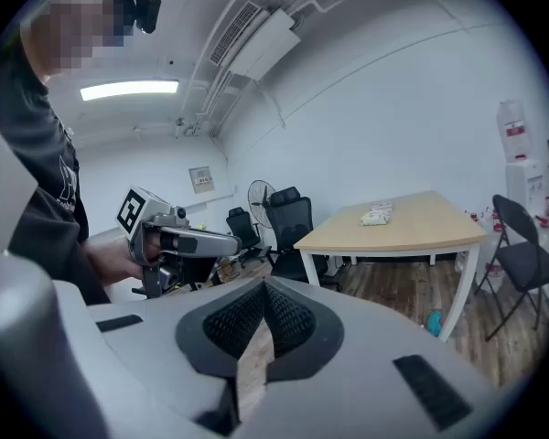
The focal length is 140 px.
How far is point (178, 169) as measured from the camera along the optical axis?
2393mm

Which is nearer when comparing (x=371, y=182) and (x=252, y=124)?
(x=371, y=182)

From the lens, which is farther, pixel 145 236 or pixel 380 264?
pixel 380 264

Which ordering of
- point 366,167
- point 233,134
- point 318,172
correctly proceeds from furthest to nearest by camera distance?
point 233,134
point 318,172
point 366,167

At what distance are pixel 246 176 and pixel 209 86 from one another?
6.036 feet

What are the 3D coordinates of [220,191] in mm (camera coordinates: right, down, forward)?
(-1256, -639, 2989)

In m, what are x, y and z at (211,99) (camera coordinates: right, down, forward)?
(-1.111, -2.170, 1.821)

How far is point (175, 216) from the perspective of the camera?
0.189 meters

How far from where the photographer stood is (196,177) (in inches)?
104.03

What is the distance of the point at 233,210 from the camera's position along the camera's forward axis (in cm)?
300.2

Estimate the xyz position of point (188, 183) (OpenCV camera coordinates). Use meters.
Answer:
(-1.798, -0.747, 2.532)

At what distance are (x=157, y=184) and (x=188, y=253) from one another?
300.2cm

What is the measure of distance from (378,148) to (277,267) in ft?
5.147

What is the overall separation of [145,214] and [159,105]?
117.17 inches

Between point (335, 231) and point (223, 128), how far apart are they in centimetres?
335.6

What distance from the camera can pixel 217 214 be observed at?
292.8 centimetres

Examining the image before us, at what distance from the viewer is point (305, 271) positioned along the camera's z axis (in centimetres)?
111.3

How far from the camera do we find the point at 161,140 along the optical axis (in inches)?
83.73

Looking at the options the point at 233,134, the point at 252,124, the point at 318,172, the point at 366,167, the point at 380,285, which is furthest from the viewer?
the point at 233,134

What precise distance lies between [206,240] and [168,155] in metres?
3.280

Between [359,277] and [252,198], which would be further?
[252,198]

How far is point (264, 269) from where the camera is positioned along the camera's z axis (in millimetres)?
2293

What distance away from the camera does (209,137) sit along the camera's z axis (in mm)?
2866
